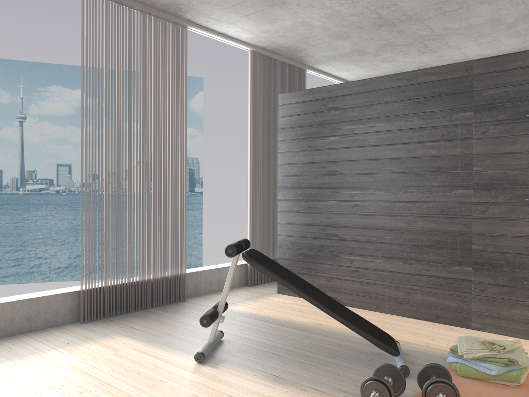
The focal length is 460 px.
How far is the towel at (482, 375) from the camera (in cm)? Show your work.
Edges: (451, 368), (528, 372)
Real size ~ 46.6 cm
Size in the image = sqrt((528 - 451)**2 + (372 - 368)**2) = 77 px
Distance = focal length * real size / size in the image = 460 * 46.6 / 77 = 278.4 cm
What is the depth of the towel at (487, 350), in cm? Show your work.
Edges: (457, 343), (525, 354)
Real size ~ 41.9 cm
Size in the image = sqrt((525 - 457)**2 + (354 - 343)**2) = 69 px
Distance = focal length * real size / size in the image = 460 * 41.9 / 69 = 279.3 cm
